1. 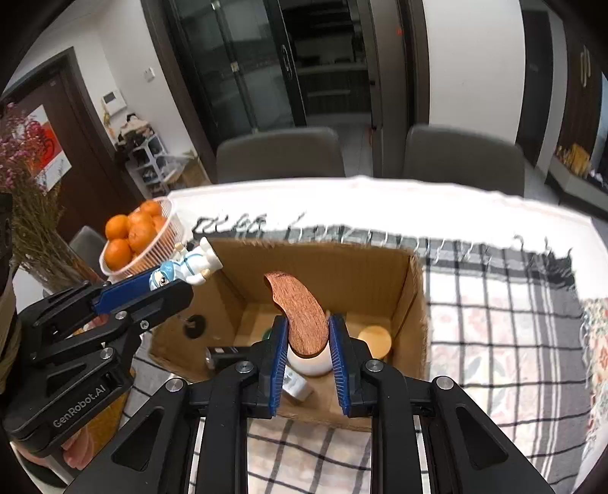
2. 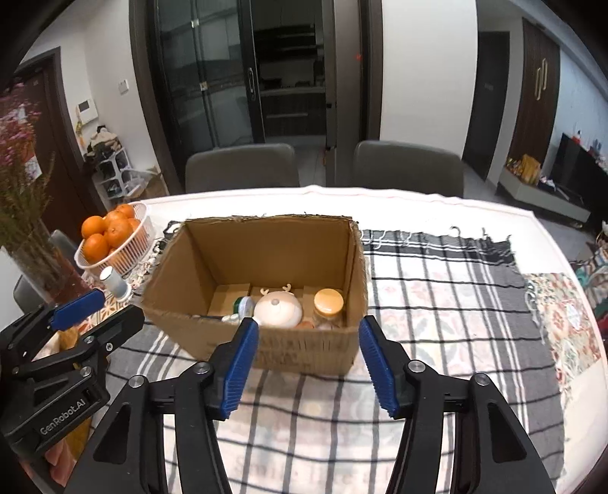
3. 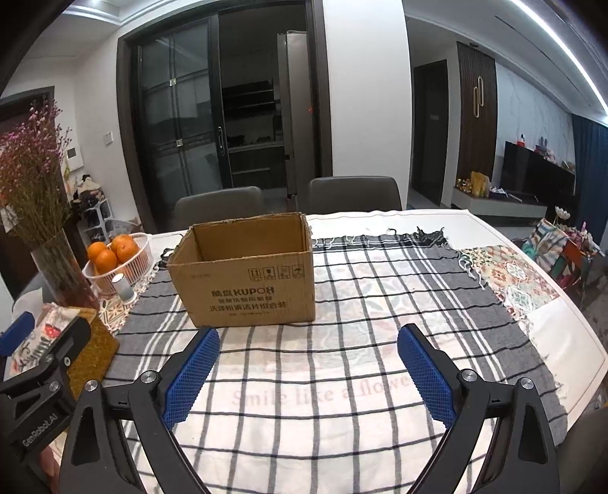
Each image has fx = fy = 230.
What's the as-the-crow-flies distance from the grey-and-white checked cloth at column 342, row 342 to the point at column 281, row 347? 10.1 cm
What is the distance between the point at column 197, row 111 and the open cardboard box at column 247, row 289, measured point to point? 159.8 cm
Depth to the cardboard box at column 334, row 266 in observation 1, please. 23.5 cm
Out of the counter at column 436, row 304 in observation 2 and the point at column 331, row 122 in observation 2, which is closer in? The counter at column 436, row 304 in observation 2
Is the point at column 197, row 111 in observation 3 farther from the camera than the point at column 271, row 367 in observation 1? Yep
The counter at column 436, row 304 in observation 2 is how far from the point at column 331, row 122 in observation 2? 146.2 cm
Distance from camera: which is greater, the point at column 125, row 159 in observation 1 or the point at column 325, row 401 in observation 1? The point at column 125, row 159 in observation 1
